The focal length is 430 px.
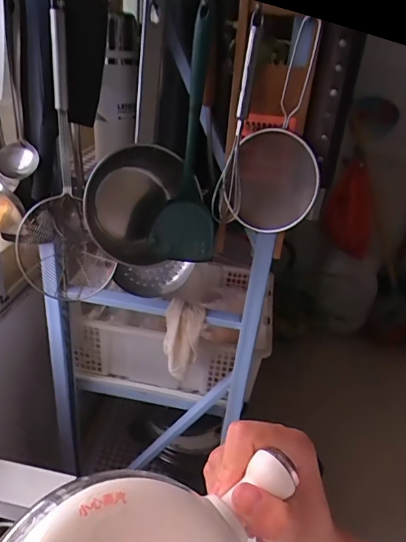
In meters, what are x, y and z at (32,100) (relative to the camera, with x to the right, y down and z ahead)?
(-0.247, -0.246, 0.630)

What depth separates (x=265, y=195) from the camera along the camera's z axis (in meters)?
0.621

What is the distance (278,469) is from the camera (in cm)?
22.9

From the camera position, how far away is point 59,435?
3.229 ft

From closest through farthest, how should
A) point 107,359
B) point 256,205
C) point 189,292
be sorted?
point 256,205 → point 107,359 → point 189,292

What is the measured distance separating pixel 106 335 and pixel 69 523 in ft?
2.508

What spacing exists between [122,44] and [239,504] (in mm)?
689

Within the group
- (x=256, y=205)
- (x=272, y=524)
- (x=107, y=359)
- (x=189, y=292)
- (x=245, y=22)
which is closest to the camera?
(x=272, y=524)

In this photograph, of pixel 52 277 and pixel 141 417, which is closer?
pixel 52 277

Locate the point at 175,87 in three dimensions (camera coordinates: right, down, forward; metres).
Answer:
(-0.040, -0.265, 0.631)

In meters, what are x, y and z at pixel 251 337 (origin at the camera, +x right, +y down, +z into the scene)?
(0.087, 0.121, 0.784)

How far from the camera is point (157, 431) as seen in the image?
1154mm

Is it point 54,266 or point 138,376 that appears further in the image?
point 138,376

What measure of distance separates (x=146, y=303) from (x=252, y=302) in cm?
19.3

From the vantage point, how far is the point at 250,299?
73.2cm

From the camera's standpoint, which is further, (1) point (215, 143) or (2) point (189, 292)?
(2) point (189, 292)

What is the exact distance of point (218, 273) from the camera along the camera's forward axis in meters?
1.164

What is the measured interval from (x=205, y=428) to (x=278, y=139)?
76.4 cm

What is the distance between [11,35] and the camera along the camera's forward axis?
0.576 meters

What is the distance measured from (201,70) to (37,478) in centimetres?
70.1

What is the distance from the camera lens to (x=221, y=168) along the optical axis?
0.664 meters

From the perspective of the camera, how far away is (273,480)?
8.94 inches

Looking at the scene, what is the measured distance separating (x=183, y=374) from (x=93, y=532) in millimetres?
648
